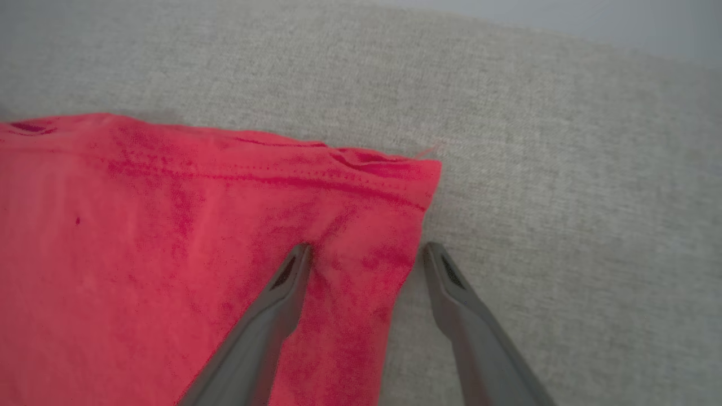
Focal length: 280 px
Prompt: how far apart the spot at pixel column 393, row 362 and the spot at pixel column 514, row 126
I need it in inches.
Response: 4.5

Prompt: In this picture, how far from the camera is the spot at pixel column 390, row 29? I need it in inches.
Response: 5.7

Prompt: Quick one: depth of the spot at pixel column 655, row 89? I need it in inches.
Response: 5.1

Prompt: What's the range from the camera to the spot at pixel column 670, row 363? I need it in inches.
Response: 4.2

